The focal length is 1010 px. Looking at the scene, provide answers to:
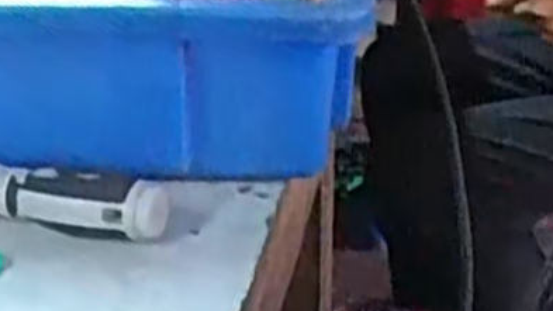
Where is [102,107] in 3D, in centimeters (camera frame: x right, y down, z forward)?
(-6.7, -1.8, 39.7)

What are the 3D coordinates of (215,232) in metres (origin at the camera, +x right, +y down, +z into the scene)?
(-0.022, 0.029, 0.378)

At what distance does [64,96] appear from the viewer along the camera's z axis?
395 millimetres

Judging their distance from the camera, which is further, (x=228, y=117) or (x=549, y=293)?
(x=549, y=293)

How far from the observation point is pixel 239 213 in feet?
1.291

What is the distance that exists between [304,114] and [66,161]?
97 millimetres

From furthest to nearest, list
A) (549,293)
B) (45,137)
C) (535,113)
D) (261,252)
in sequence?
(549,293), (535,113), (45,137), (261,252)

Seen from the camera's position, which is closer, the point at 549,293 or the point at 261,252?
the point at 261,252

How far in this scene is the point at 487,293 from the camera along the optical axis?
109.9 centimetres

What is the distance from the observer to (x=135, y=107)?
39.6 cm

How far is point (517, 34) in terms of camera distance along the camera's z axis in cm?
118.7

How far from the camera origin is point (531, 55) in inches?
48.03

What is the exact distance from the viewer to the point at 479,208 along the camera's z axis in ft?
3.422

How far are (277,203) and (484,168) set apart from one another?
633 mm

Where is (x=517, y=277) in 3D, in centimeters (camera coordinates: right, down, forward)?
(26.1, 13.3, 108.3)

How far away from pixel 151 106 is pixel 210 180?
4.0cm

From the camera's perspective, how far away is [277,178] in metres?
0.411

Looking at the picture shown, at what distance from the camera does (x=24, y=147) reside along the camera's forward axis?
40.8 cm

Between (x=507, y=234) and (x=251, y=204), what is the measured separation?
699 millimetres

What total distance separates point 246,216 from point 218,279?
52 millimetres

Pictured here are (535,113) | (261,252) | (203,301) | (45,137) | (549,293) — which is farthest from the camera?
(549,293)

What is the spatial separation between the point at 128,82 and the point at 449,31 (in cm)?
86.8

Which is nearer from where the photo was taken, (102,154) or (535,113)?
(102,154)
